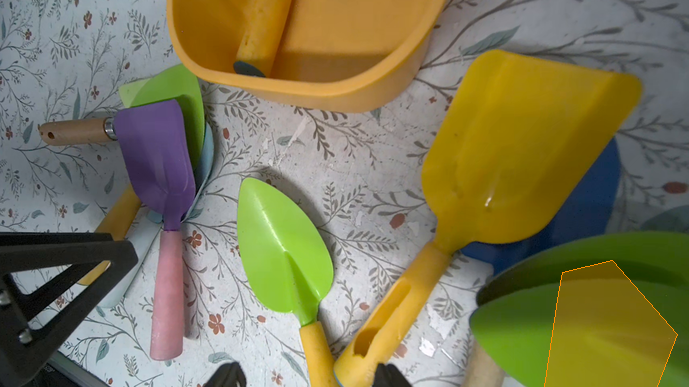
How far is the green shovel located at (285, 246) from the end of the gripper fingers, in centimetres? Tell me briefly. Around 12.3 centimetres to the green shovel located at (285, 246).
